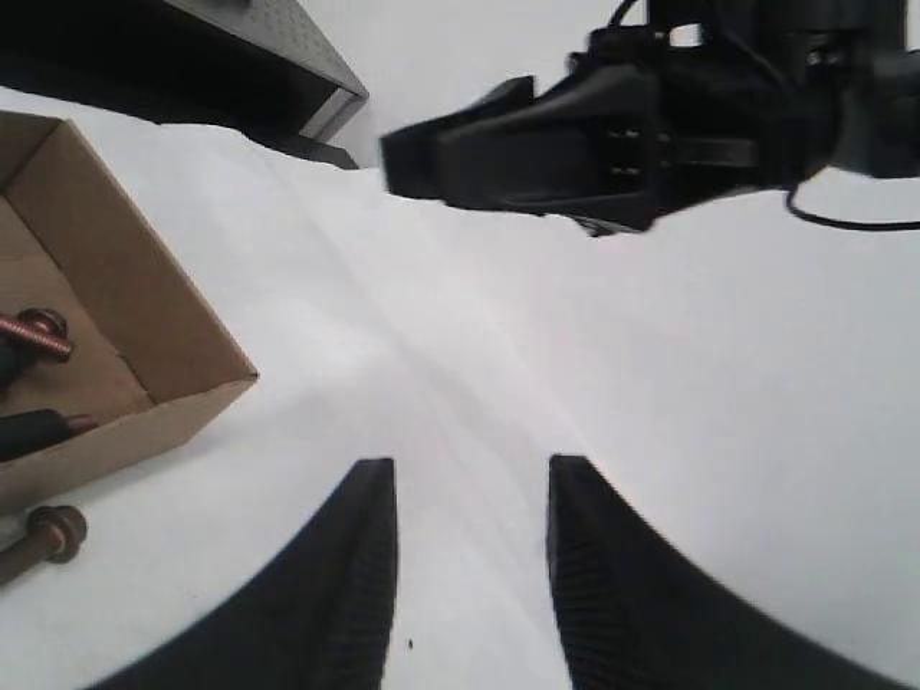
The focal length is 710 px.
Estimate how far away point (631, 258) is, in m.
0.750
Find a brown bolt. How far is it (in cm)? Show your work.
Pixel: (55, 531)
Endpoints: (29, 515), (45, 559)
Size in pixels = √((45 − 29)² + (559 − 515)²) = 47 px
Real size ≈ 1.6 cm
Distance from the camera = focal length × real size ÷ size in pixels = 710 × 1.6 ÷ 47 = 24.2 cm
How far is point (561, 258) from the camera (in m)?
0.775
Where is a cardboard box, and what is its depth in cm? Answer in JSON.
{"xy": [154, 370], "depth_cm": 32.0}
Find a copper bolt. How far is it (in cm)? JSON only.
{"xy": [39, 329], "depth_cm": 27.3}
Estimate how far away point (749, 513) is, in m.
0.732
